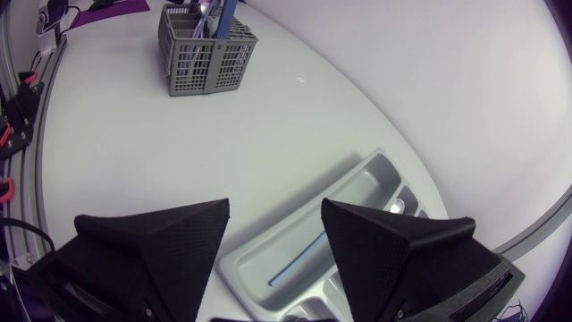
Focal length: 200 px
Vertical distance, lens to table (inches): 9.8
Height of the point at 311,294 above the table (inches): 1.6
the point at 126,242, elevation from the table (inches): 7.6
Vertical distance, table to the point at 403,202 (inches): 1.2
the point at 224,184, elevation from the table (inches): 0.0
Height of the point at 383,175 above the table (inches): 1.1
